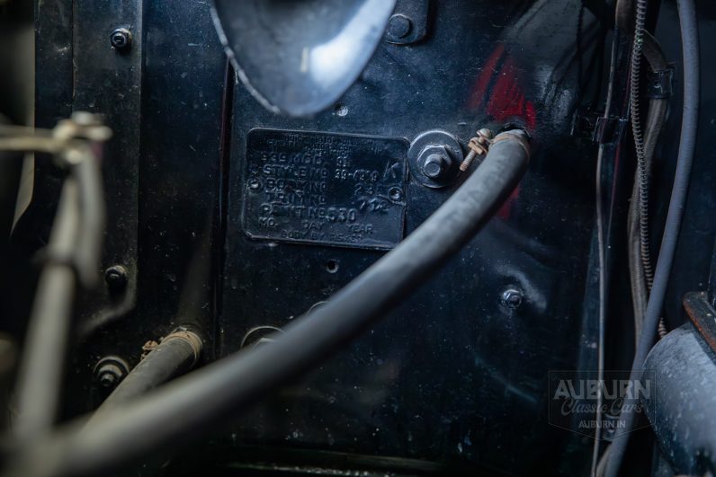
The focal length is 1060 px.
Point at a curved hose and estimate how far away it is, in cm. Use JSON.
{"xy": [641, 190], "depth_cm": 62.3}
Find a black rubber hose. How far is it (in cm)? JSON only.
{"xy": [156, 369], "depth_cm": 63.6}
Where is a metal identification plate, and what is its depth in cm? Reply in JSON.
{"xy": [324, 189], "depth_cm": 66.7}
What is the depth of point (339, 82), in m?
0.545
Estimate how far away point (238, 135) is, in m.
0.670
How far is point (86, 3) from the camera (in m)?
0.665
